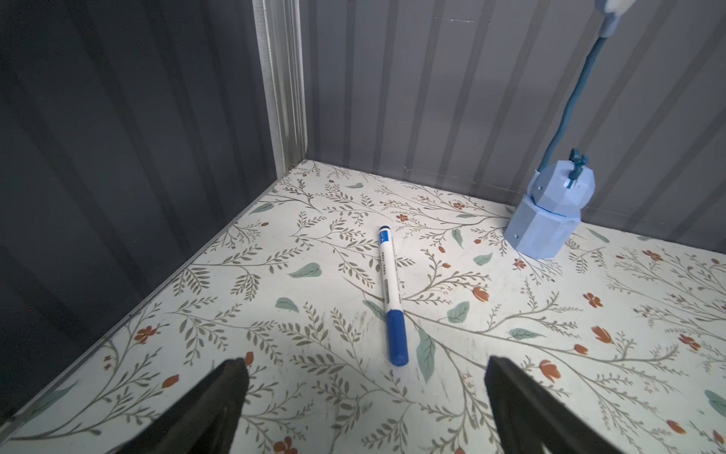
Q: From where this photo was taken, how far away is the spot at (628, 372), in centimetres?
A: Approximately 21 cm.
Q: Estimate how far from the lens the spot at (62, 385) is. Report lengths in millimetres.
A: Approximately 168 mm.
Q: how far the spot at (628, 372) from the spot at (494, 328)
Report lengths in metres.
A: Approximately 0.10 m.
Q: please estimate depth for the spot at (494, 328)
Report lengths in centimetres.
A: Approximately 23 cm.
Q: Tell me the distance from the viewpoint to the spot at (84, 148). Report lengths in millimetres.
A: Approximately 189 mm.
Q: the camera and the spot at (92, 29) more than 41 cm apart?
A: No.
